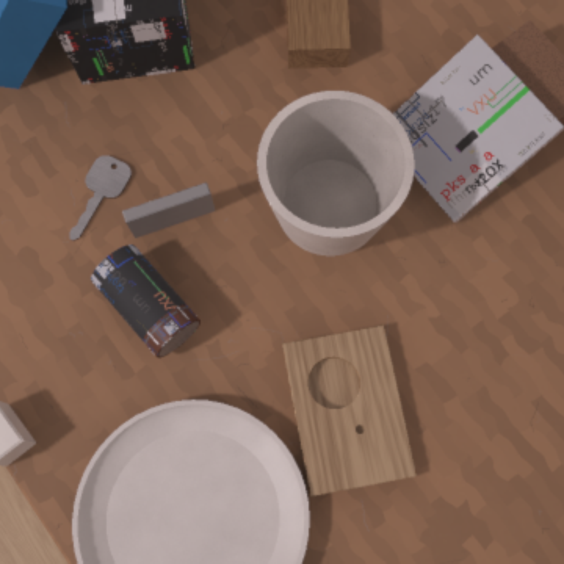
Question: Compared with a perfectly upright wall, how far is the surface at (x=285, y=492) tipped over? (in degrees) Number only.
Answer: 64

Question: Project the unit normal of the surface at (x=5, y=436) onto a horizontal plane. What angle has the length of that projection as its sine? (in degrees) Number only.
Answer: 1

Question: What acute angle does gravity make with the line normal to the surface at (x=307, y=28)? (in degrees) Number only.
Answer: 0

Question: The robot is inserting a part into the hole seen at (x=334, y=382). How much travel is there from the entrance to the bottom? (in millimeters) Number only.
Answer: 7

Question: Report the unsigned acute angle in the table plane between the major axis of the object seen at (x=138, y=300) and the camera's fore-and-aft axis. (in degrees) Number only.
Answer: 40

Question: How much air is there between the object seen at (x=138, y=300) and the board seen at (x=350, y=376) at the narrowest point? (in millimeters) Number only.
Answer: 50

